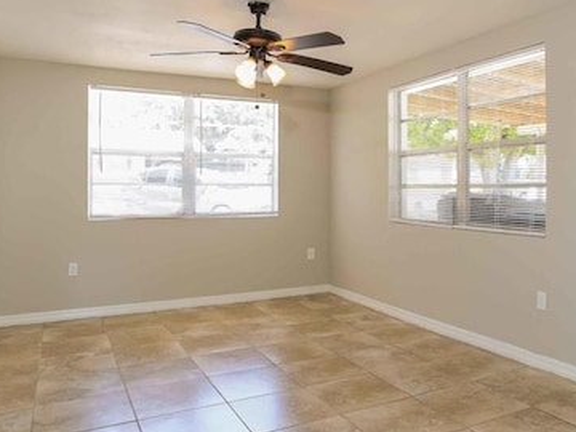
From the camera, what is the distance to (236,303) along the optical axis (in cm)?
597

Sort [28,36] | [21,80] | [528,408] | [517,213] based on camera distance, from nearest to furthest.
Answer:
[528,408]
[517,213]
[28,36]
[21,80]

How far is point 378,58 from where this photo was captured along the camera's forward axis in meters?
4.74

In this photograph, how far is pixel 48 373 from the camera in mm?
3961

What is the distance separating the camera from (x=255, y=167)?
20.1 feet

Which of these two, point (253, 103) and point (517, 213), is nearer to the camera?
point (517, 213)

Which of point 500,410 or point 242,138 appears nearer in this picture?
point 500,410

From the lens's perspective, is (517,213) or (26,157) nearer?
(517,213)

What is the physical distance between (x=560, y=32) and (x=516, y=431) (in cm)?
245

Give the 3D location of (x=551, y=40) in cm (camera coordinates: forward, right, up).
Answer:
(333, 175, 117)

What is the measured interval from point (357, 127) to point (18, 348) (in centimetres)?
357

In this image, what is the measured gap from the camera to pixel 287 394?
3.34m

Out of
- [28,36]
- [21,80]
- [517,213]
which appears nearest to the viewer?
[517,213]

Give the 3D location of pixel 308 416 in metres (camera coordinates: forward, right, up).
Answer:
(3.00, 0.12, -1.08)

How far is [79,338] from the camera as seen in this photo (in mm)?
4820

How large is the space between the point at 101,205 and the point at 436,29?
3.62 meters

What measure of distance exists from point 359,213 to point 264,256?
1175 millimetres

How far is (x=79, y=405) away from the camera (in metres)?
3.36

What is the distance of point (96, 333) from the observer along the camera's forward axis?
496cm

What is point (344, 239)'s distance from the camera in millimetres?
6040

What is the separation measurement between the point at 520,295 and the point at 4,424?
10.4ft

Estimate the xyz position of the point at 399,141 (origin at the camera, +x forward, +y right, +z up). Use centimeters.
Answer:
(515, 109, 73)

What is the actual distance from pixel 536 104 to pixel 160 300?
4.07 metres
